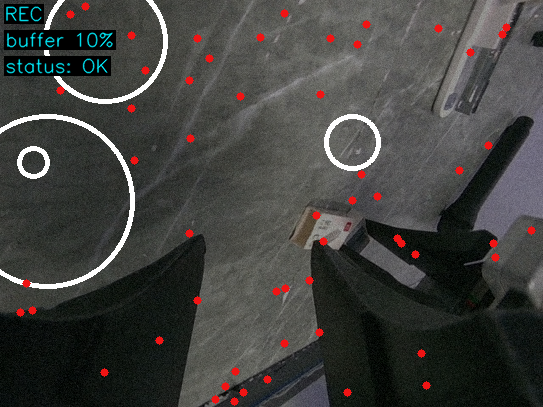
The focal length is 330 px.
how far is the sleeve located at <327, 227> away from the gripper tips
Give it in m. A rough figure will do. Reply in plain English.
Close to 0.11 m.

